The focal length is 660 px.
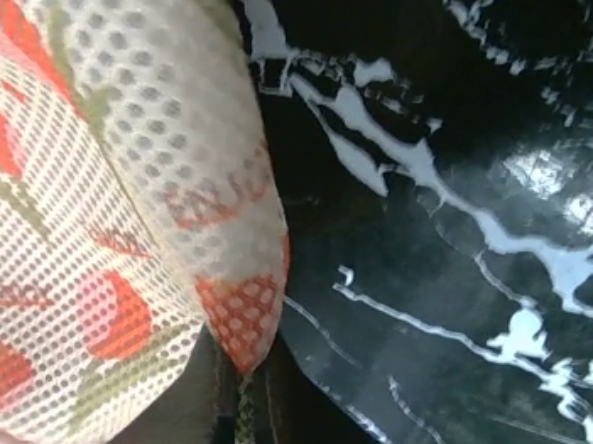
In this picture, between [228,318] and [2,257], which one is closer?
[228,318]

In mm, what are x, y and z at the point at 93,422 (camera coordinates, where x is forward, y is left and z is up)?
(168, 53, -53)

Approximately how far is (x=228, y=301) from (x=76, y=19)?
5.1cm

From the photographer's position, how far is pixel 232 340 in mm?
117

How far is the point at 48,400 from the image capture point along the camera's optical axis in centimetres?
17.3

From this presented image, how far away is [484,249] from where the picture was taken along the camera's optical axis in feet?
0.437

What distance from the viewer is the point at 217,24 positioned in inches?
3.81

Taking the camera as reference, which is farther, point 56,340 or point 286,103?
point 56,340

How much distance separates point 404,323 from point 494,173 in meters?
0.060

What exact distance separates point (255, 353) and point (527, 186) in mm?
55

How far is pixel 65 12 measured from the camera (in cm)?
9.5

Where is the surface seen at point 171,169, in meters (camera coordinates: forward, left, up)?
(0.102, 0.020, 0.008)

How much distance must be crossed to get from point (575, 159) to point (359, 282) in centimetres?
6.8

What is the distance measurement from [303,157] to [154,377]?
6.5 centimetres

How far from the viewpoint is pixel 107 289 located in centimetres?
15.7

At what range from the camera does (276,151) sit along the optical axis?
0.475ft

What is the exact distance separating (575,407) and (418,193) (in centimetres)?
6.8

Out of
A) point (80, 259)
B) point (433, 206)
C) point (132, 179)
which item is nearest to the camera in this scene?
point (132, 179)

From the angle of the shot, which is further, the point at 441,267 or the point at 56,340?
the point at 56,340

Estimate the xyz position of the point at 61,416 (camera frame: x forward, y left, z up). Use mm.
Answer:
(172, 63, -52)

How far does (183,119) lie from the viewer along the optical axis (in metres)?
0.099

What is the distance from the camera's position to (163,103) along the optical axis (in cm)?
9.8

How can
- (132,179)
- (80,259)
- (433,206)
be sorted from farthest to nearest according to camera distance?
(80,259), (433,206), (132,179)
